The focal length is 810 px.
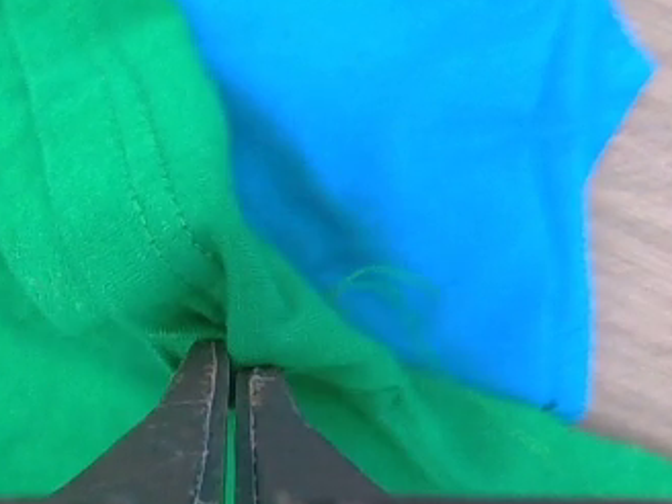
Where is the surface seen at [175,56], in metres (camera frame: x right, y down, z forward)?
(-0.033, -0.040, 0.162)

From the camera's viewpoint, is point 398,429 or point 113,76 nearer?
point 113,76

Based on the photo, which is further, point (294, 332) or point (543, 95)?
point (543, 95)

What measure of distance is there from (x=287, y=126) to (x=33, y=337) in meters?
0.073

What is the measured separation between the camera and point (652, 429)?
8.80 inches

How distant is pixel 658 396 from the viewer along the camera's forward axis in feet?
0.741

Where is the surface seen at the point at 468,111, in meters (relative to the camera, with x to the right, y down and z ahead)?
(0.029, -0.032, 0.186)

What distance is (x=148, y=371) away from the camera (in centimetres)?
16.8

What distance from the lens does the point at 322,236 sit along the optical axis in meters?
0.180

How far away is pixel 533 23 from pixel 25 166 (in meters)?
0.119

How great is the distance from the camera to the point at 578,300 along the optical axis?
0.191 metres

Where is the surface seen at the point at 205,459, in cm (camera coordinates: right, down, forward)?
(-1.5, 2.4, 9.0)

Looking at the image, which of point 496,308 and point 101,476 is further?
point 496,308

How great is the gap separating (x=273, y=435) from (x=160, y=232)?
0.056 m

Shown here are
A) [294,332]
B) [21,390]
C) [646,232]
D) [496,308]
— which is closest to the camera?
[294,332]

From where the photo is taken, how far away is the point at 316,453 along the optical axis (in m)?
0.093

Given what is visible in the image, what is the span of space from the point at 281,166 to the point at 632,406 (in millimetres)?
119

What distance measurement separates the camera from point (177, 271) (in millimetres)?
142

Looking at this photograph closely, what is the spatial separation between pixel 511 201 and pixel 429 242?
21mm

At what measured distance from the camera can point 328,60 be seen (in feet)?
0.603

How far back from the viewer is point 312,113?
18.2cm

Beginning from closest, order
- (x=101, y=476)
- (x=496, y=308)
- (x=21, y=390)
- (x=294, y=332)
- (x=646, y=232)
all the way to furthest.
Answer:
(x=101, y=476) → (x=294, y=332) → (x=21, y=390) → (x=496, y=308) → (x=646, y=232)

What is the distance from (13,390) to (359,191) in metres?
0.087
